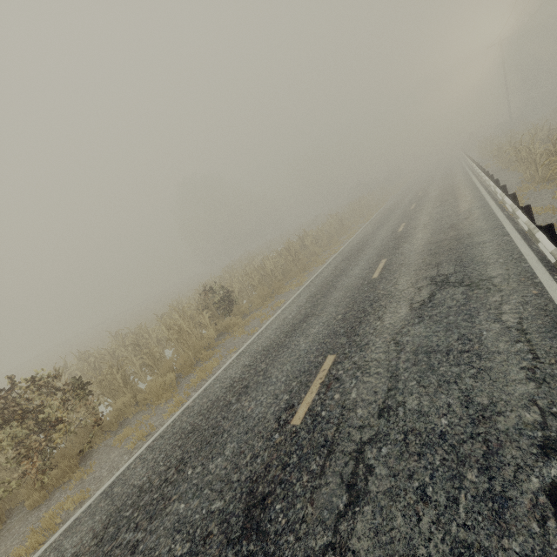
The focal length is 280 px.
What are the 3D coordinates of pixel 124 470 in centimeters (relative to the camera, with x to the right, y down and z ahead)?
(-299, 371, 538)

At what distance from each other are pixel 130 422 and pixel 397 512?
7487 mm

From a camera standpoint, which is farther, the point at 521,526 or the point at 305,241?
the point at 305,241

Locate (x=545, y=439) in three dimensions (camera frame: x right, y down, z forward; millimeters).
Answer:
(2555, 1547, 2668)

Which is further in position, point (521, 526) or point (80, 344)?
point (80, 344)

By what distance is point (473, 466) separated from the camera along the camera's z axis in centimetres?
270

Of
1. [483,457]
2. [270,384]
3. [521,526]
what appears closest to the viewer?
[521,526]

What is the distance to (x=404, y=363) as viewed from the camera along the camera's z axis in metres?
4.49

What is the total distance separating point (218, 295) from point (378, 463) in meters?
11.2

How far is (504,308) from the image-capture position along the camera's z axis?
4.75 meters

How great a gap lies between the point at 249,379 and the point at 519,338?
4.95 m

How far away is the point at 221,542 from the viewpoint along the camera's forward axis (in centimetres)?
306

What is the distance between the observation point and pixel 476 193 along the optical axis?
1423 centimetres

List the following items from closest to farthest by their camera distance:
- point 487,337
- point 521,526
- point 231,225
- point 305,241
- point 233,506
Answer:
point 521,526, point 233,506, point 487,337, point 305,241, point 231,225

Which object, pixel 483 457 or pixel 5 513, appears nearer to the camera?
pixel 483 457

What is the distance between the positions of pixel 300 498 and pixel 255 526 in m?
0.57

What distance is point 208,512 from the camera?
3.50m

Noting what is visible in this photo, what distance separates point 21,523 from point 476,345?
9.10 meters

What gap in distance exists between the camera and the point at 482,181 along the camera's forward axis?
17.3 m

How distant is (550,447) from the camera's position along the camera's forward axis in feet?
8.50

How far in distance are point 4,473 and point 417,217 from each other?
722 inches

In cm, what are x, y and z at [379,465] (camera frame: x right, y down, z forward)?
(112, 208, 310)
